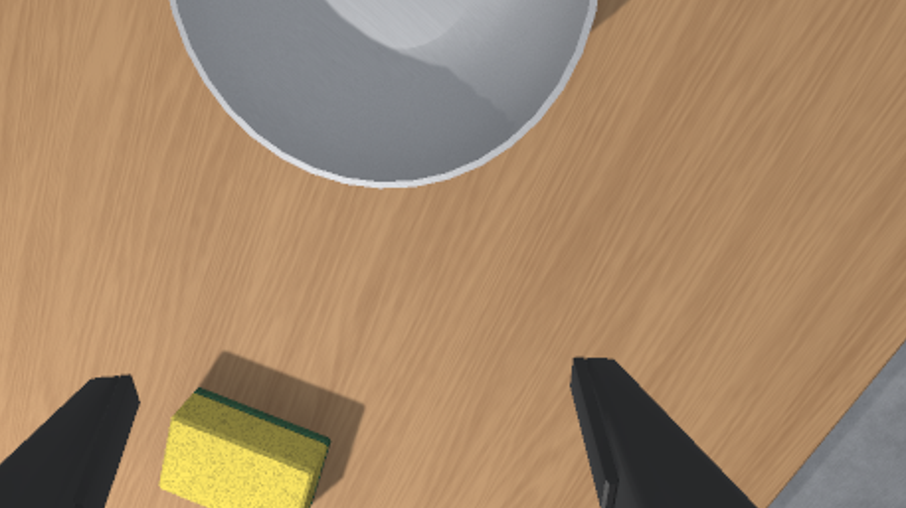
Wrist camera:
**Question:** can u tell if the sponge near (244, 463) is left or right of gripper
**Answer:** left

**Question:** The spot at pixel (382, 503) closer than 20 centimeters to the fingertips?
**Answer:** No.

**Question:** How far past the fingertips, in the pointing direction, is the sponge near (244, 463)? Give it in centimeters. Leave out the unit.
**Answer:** 22.3

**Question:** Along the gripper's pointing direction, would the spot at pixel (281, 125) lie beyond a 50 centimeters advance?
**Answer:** No.

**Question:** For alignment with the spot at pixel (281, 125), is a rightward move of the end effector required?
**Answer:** No.

